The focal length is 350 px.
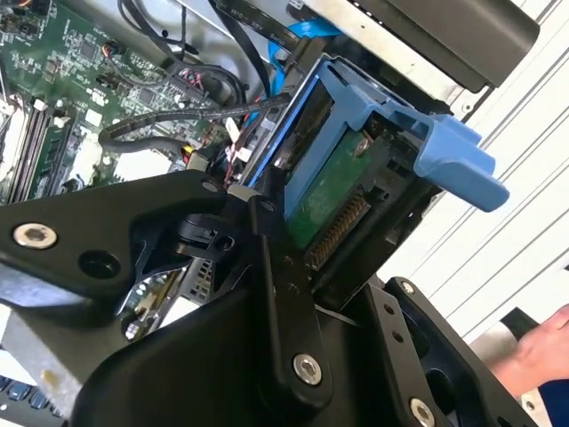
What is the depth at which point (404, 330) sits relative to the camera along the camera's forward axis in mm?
93

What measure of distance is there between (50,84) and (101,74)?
0.05 metres

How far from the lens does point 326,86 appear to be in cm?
14.7

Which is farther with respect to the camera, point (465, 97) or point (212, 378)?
point (465, 97)

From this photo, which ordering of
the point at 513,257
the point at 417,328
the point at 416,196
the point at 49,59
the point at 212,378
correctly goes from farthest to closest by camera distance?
the point at 513,257
the point at 49,59
the point at 417,328
the point at 416,196
the point at 212,378

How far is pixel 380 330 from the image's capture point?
0.291ft

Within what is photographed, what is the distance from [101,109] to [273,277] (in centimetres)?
31.3

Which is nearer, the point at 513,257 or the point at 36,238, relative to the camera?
the point at 36,238

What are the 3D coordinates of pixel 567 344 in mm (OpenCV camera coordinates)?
(445, 207, 545)

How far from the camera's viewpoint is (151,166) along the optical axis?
1.120 feet

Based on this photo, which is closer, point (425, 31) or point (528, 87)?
point (425, 31)

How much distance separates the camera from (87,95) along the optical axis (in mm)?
320

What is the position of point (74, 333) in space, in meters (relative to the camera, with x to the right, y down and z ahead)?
(-0.038, 0.022, 0.064)

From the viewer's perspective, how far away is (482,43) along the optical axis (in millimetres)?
150

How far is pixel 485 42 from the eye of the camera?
150mm

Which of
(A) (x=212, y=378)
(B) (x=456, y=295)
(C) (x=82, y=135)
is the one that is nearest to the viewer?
(A) (x=212, y=378)

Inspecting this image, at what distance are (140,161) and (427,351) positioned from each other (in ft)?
1.02

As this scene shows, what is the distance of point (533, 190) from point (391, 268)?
0.17 m

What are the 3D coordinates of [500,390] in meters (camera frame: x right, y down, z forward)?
(0.055, 0.045, 0.089)

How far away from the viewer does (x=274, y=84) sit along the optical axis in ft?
0.74

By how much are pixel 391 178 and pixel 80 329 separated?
0.08 m

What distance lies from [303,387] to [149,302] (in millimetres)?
391

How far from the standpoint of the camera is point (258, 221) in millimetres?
104
